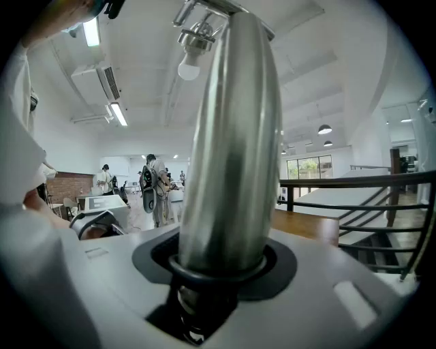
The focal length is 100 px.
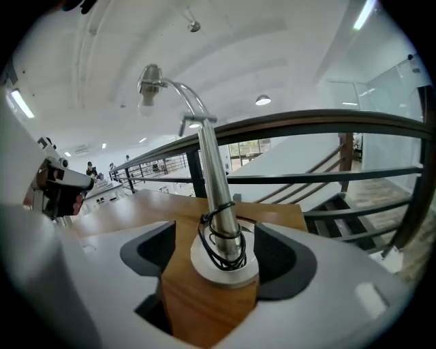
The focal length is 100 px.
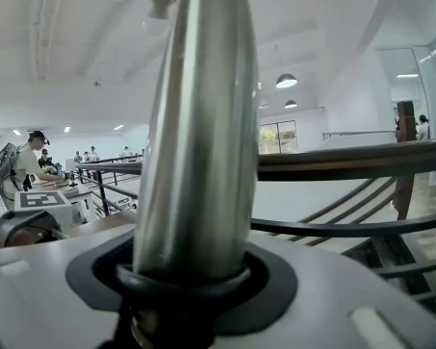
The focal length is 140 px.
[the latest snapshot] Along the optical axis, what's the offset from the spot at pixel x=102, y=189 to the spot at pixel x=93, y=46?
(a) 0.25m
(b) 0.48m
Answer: (a) 0.25m
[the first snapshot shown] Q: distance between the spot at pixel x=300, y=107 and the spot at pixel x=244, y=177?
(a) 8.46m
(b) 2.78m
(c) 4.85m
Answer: (c) 4.85m
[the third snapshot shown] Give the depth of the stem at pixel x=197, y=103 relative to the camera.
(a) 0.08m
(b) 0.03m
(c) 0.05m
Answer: (c) 0.05m
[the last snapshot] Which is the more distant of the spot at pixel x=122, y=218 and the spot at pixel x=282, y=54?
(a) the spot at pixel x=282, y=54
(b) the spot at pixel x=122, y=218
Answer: (a) the spot at pixel x=282, y=54
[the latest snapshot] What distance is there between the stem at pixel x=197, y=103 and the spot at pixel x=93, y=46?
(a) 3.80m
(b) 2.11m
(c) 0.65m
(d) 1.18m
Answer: (a) 3.80m
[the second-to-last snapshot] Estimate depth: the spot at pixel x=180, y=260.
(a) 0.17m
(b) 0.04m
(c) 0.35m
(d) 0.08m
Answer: (a) 0.17m
